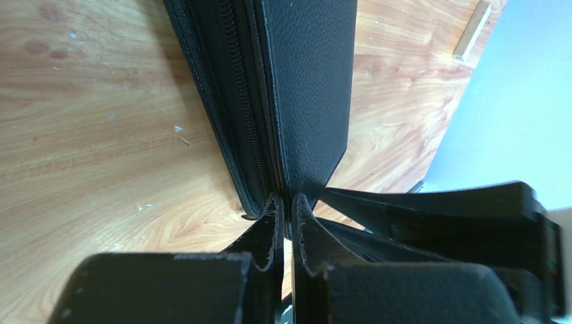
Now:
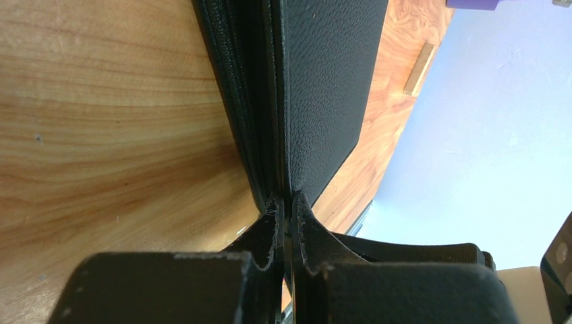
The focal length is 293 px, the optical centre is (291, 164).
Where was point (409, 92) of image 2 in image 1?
[459, 56]
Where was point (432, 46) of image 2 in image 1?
[486, 4]
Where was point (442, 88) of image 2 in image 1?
[505, 59]
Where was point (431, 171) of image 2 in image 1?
[490, 150]
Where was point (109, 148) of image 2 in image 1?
[156, 20]
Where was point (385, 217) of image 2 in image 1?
hidden
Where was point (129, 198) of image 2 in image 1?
[171, 72]
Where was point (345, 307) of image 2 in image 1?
on the gripper
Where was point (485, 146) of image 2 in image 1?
[558, 121]
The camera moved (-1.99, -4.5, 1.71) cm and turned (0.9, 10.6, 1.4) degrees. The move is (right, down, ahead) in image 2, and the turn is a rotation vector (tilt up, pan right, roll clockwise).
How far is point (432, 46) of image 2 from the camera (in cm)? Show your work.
Match in image 1: (486, 4)
Lens distortion: small
Corrected for the turn = (486, 4) rotated by (-0.9, -10.6, -1.4) degrees = (411, 21)
Disparity in y = 21 - 46 = -25 px
Pixels from centre = 21 - 164 = -143 px
Depth = (focal length * move down - pixels from centre * move ahead) / disparity = (293 * (-4.5) - (-143) * 1.71) / (-25) = (-1318.5 - (-244.53)) / (-25) = -1073.97 / (-25) = 43.0 cm
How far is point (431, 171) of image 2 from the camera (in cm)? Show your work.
Match in image 1: (490, 150)
Lens distortion: small
Corrected for the turn = (490, 150) rotated by (-0.9, -10.6, -1.4) degrees = (419, 152)
Disparity in y = 152 - 171 = -19 px
Pixels from centre = 152 - 164 = -12 px
Depth = (focal length * move down - pixels from centre * move ahead) / disparity = (293 * (-4.5) - (-12) * 1.71) / (-19) = (-1318.5 - (-20.52)) / (-19) = -1297.98 / (-19) = 68.3 cm
